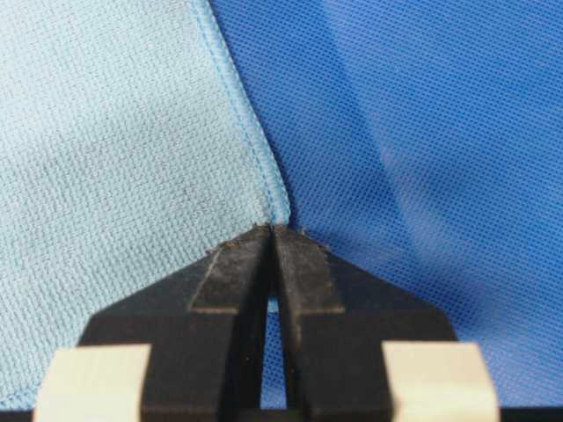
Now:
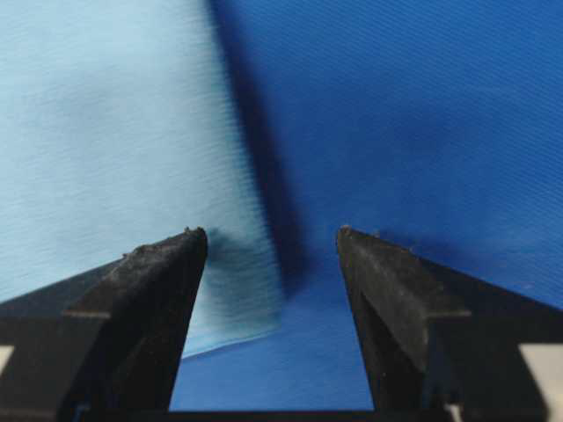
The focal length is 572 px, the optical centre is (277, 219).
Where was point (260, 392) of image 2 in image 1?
out of view
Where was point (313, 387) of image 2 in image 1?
out of view
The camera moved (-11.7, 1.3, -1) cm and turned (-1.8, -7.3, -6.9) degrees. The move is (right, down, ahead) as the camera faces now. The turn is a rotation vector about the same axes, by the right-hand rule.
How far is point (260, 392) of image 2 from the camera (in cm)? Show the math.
Match in image 1: out of view, so can't triangulate
Depth ≈ 17.6 cm
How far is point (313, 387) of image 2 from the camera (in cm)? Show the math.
Match in image 1: out of view, so can't triangulate
Depth ≈ 17.4 cm
